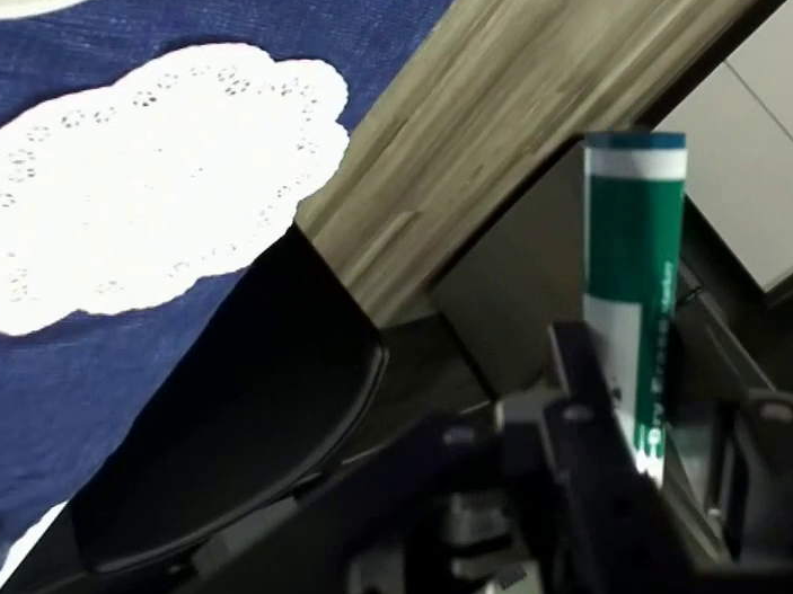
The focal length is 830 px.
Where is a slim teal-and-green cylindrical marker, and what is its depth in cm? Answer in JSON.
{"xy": [632, 158], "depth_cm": 15.0}
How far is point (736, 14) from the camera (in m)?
3.187
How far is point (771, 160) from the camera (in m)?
3.174
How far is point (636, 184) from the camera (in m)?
0.151
